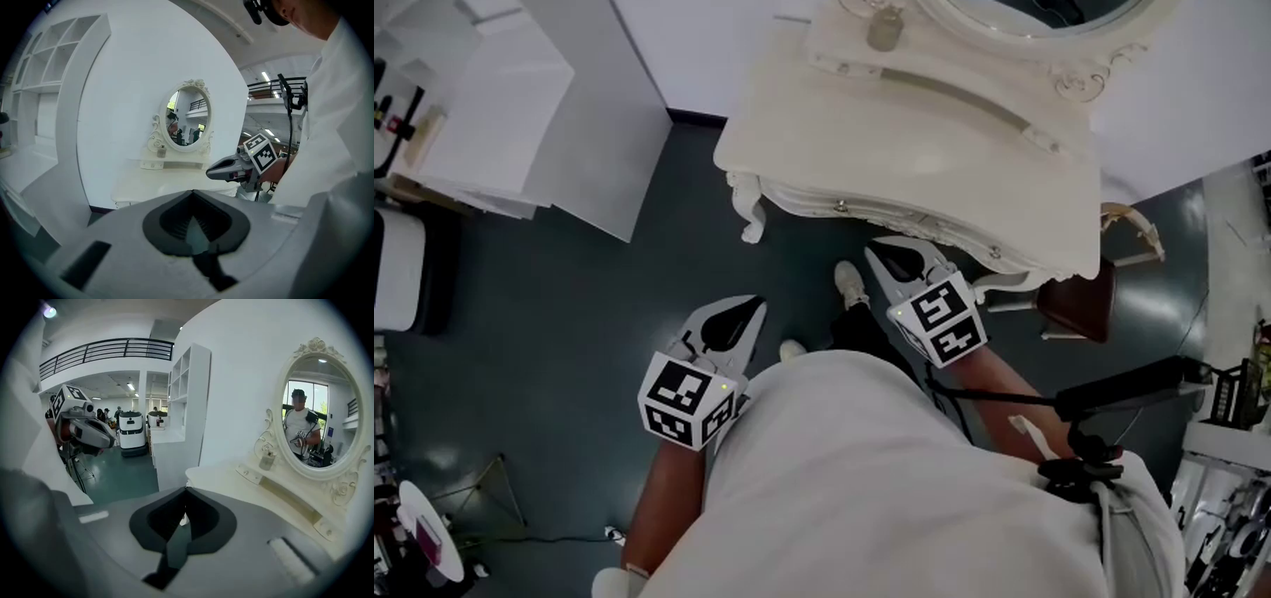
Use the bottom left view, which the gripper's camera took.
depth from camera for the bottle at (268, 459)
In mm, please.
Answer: 367 mm
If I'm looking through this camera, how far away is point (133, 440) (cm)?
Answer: 181.2 cm
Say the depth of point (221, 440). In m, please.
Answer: 0.851 m
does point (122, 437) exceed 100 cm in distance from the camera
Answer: Yep
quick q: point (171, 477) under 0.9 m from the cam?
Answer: Nope
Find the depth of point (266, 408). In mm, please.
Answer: 415 mm
